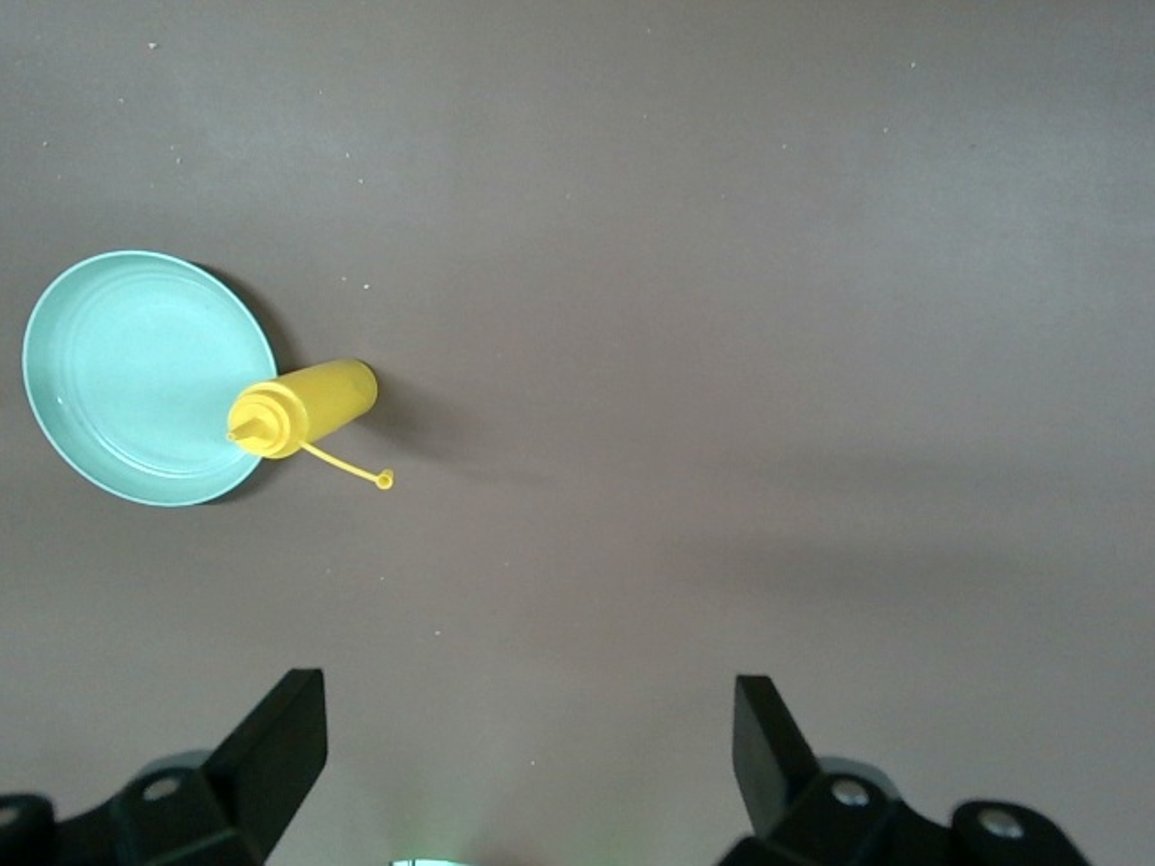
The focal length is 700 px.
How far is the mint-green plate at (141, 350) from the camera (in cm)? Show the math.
Physical size: about 19.8 cm
Opposite edges: (123, 497), (168, 256)
Apparent size = sqrt((168 - 123)^2 + (497 - 256)^2) = 245 px
Distance = focal length * physical size / apparent size = 700 * 19.8 / 245 = 56.6 cm
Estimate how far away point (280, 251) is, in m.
0.533
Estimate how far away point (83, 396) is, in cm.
55.7
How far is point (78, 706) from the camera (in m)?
0.631
